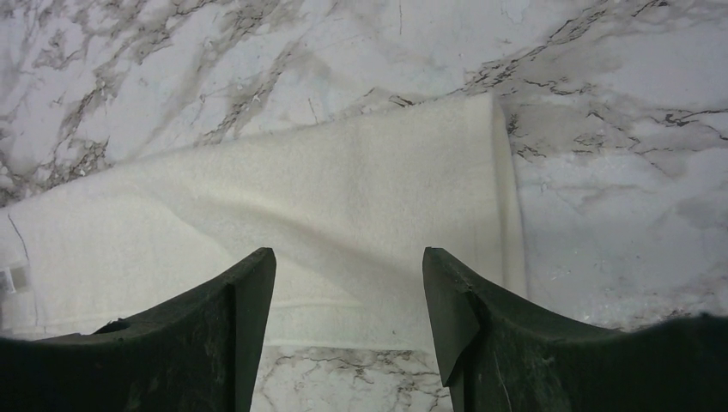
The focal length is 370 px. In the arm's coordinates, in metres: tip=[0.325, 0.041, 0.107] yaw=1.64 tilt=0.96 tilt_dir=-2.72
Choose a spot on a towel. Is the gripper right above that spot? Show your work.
Towel: at (349, 192)
Going straight down, the gripper lands at: (420, 237)
Gap right in the picture ≈ -0.049 m
Gap up in the picture ≈ 0.029 m
Picture right, in the arm's axes = (cos(yaw), sin(yaw)) = (cos(1.64), sin(1.64)) = (-0.069, 0.998)
Picture up, in the arm's axes = (-sin(yaw), cos(yaw)) = (-0.998, -0.069)
Move = gap right × picture right + gap up × picture up = -0.049 × (-0.069, 0.998) + 0.029 × (-0.998, -0.069) = (-0.026, -0.051) m
Goal = tip + move = (0.325, 0.041) + (-0.026, -0.051) = (0.299, -0.010) m
Length of the move = √((-0.026)² + (-0.051)²) = 0.057 m
Lined up (within 0.02 m)? 0.057 ≥ 0.02, so no
